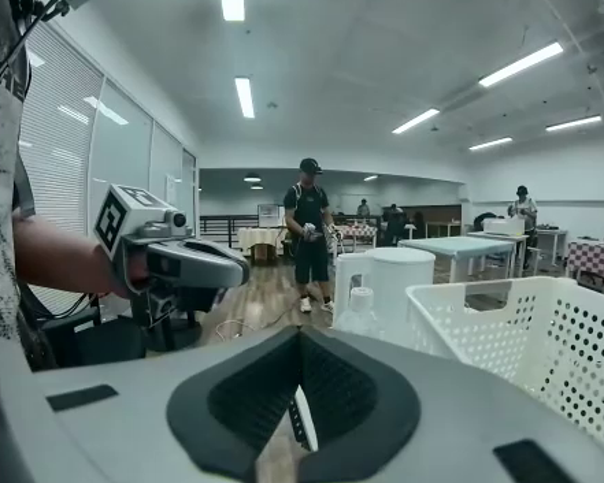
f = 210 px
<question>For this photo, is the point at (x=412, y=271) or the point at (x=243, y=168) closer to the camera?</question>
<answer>the point at (x=412, y=271)</answer>
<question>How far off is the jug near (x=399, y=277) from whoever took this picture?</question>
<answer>about 0.34 m</answer>
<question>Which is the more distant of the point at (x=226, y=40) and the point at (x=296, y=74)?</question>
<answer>the point at (x=296, y=74)</answer>
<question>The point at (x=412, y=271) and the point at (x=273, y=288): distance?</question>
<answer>about 2.91 m</answer>
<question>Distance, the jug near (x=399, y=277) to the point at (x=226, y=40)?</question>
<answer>about 3.78 m</answer>
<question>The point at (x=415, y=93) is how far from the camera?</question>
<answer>about 3.36 m</answer>
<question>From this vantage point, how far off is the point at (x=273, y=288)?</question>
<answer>about 3.10 m</answer>
